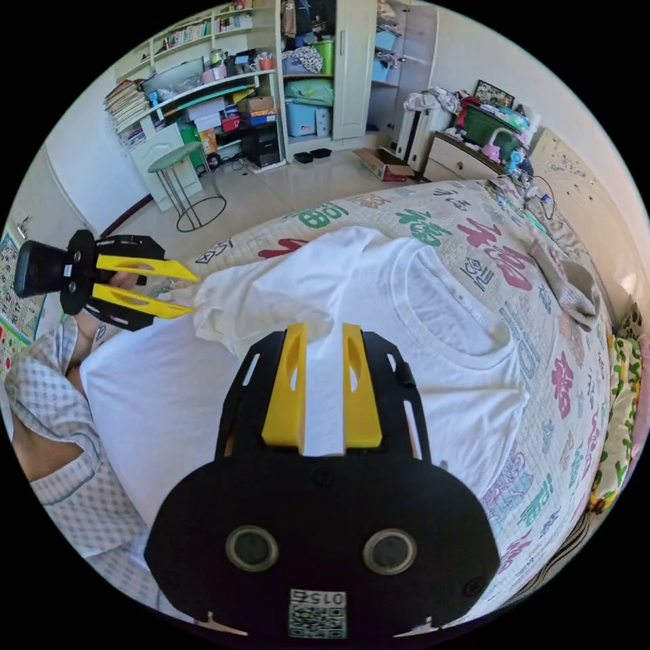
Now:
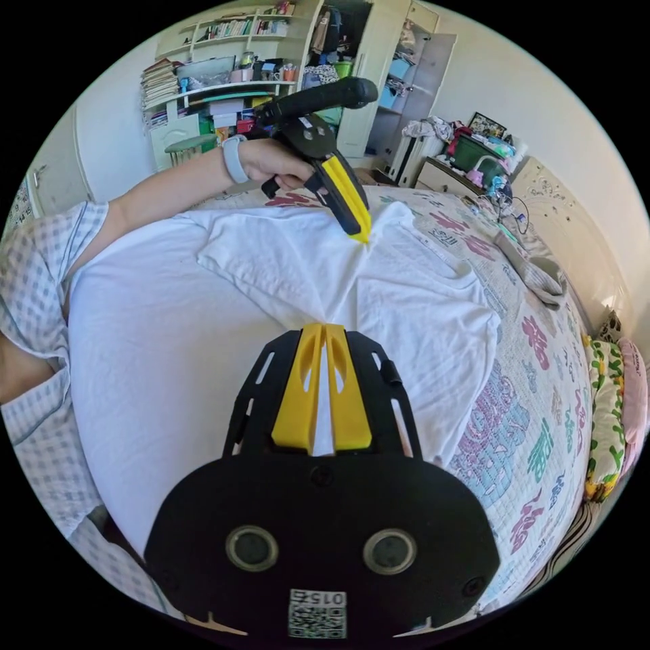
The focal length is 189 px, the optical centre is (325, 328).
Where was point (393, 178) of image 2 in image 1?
[401, 157]
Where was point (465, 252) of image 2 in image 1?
[502, 290]
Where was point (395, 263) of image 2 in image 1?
[422, 350]
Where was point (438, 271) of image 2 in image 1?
[471, 345]
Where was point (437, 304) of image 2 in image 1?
[465, 400]
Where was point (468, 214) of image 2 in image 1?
[496, 210]
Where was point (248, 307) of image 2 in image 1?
hidden
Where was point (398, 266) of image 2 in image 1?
[425, 355]
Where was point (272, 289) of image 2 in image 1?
hidden
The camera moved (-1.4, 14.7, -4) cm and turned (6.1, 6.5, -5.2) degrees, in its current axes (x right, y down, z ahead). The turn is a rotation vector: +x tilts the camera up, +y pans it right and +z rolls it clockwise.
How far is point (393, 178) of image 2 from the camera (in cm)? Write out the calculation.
Same point in image 1: (401, 157)
Lens distortion: too large to triangulate
Estimated depth ≈ 135.8 cm
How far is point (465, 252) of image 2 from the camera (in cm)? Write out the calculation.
Same point in image 1: (502, 290)
Lens distortion: too large to triangulate
Estimated depth ≈ 31.1 cm
